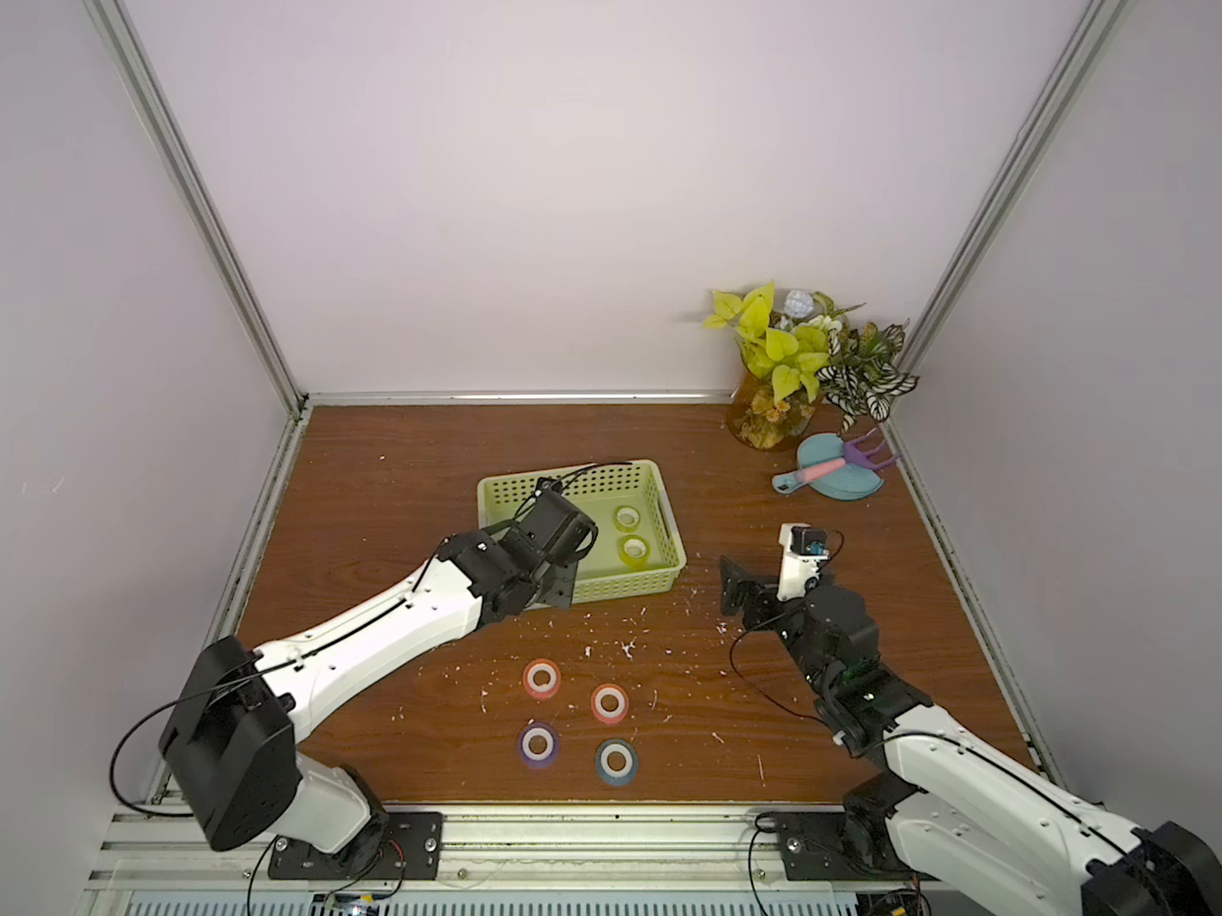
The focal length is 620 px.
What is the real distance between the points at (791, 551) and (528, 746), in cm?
42.4
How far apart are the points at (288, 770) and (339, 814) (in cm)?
21.1
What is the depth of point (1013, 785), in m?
0.496
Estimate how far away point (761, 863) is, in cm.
74.0
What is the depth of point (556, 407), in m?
1.233
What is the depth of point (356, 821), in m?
0.626
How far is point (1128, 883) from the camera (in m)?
0.410
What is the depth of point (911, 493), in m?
1.120
